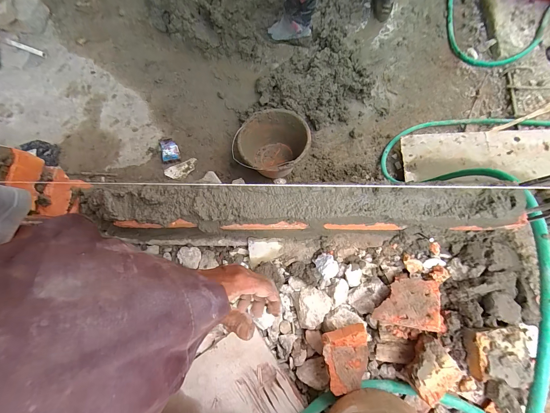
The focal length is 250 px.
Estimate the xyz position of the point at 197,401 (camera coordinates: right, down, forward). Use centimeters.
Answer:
(-13.3, 33.3, 42.9)

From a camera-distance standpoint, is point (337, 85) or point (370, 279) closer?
point (370, 279)

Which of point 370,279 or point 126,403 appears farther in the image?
point 370,279

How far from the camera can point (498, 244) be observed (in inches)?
17.49

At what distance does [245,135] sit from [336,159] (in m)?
0.369

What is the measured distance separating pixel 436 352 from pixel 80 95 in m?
1.476

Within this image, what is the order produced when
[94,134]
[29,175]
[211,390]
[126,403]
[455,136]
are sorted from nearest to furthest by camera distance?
1. [126,403]
2. [29,175]
3. [211,390]
4. [455,136]
5. [94,134]

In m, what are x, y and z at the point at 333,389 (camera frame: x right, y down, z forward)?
(0.092, 0.288, 0.396)

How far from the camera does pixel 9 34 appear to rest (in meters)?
1.101

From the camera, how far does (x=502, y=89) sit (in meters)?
0.998

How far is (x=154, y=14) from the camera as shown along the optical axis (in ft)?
3.731

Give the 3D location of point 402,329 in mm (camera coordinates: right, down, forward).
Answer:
(230, 223, 456)

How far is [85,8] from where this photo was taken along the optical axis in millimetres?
1196

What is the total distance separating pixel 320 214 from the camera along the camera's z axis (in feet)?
1.330

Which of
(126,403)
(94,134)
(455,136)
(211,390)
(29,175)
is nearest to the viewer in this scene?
(126,403)

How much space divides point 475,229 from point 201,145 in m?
0.921

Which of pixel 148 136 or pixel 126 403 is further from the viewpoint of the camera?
pixel 148 136

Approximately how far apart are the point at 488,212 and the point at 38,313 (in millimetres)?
512

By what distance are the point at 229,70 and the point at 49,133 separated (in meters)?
0.791

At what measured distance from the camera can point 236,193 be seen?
1.354 feet

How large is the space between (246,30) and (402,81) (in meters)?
0.693

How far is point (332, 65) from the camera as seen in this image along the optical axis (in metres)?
1.009

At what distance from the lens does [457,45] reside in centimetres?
106.8
